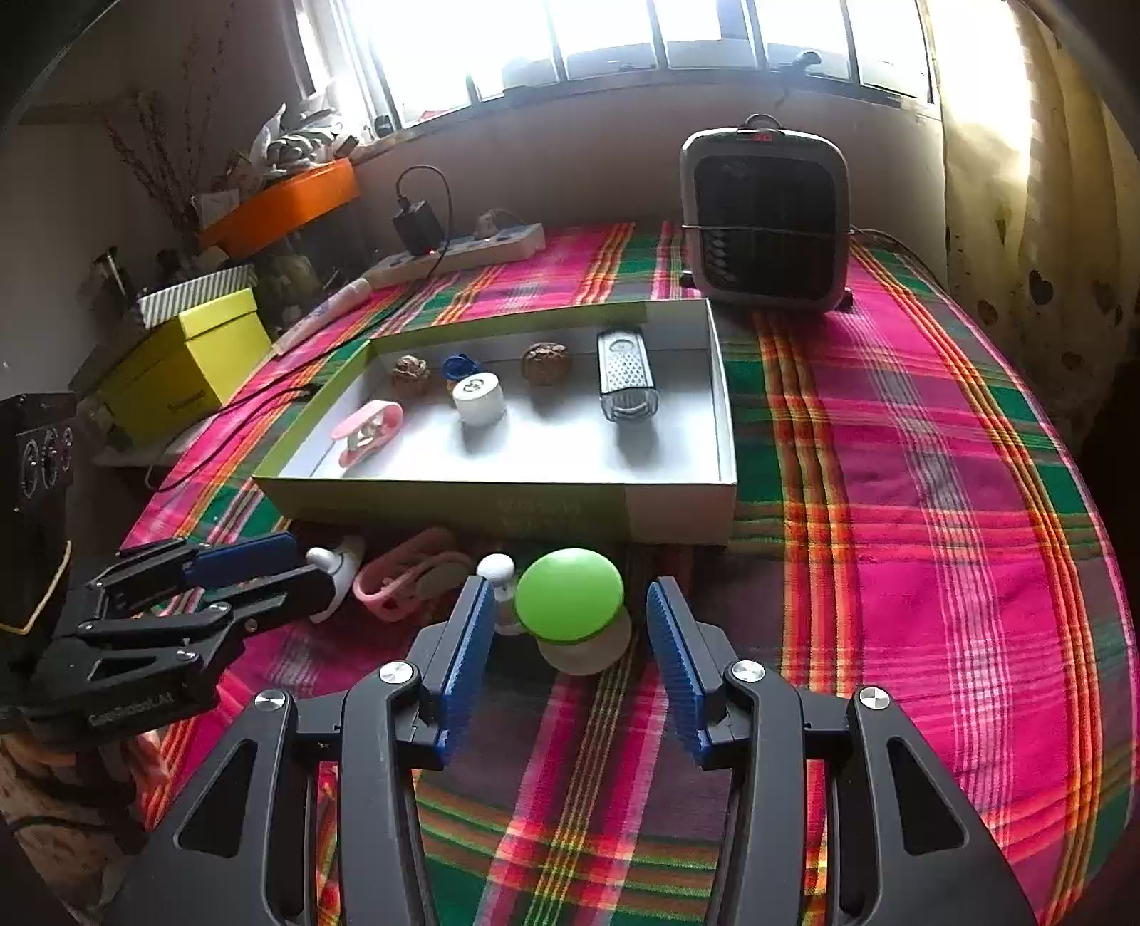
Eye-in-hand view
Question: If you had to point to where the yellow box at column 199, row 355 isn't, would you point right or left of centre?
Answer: right

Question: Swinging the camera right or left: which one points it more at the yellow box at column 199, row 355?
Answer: left

